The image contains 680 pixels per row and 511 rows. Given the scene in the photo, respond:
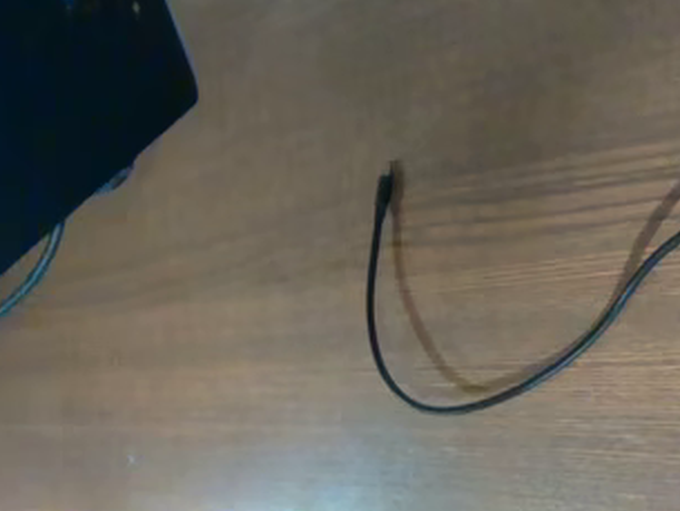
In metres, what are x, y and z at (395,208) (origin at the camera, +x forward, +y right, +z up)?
(0.436, 0.035, 0.027)

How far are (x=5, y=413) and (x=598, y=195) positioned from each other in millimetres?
635

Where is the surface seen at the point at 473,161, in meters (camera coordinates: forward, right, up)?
(0.399, 0.075, 0.052)

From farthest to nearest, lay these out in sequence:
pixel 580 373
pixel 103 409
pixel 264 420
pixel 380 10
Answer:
pixel 103 409 > pixel 264 420 > pixel 380 10 > pixel 580 373

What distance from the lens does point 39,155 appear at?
0.27 m

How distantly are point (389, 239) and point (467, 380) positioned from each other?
0.10 meters

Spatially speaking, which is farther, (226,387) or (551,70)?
(226,387)

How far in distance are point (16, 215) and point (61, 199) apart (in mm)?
21

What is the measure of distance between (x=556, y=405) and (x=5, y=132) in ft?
0.86

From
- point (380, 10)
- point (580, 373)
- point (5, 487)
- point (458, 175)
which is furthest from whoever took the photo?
point (5, 487)

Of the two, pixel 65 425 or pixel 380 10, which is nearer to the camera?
pixel 380 10

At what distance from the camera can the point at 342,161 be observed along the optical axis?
469 mm

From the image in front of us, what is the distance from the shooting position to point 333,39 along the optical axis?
0.48 m

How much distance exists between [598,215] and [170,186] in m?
0.36

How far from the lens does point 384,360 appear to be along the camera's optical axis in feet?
1.43

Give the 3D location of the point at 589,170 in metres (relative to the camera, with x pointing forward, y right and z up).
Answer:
(0.350, 0.125, 0.043)

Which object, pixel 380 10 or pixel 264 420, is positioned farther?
pixel 264 420

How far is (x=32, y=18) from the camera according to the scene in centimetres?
27.1

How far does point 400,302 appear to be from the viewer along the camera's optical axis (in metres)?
0.43

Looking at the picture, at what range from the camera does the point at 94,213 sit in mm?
667

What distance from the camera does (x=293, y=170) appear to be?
50.0 centimetres

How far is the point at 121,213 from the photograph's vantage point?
640mm

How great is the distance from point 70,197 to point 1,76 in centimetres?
4.5
